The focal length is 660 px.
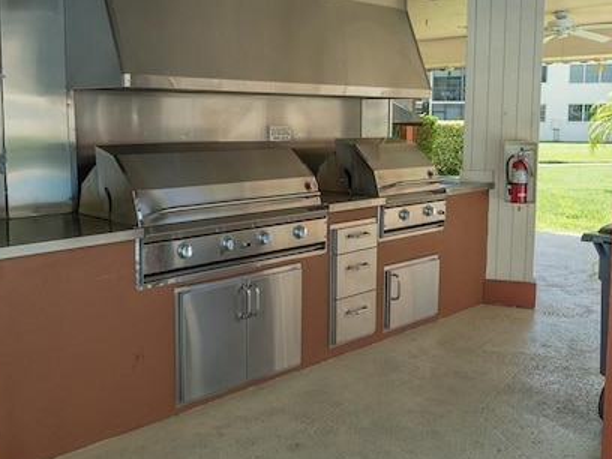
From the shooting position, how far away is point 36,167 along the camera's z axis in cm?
324

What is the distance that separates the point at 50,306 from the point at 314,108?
2.61 metres

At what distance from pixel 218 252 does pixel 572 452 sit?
5.82 ft

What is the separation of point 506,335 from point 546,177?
11.9m

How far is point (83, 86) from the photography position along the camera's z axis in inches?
126

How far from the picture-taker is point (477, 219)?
198 inches

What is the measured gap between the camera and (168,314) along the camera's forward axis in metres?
3.06

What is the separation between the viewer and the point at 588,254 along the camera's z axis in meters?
7.26

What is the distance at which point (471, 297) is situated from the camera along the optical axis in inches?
201

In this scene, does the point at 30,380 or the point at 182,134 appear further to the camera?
the point at 182,134

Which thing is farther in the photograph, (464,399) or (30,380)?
(464,399)

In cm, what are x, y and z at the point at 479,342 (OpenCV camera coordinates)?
(110, 72, 434)

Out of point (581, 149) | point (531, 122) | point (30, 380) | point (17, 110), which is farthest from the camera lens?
point (581, 149)

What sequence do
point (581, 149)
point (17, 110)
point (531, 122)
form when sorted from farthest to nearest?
point (581, 149), point (531, 122), point (17, 110)

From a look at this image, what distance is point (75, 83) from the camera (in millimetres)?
3239

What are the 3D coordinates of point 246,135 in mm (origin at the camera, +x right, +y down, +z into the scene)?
(-387, -611, 4263)

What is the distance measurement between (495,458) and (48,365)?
74.3 inches

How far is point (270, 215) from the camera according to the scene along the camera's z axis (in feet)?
11.4

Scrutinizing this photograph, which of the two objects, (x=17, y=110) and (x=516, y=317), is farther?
(x=516, y=317)

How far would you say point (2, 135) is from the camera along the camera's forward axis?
3.04 m

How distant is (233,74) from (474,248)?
8.05 feet

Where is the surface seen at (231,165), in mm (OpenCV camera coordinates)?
(-393, -338, 3465)

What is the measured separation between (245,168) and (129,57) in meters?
0.85
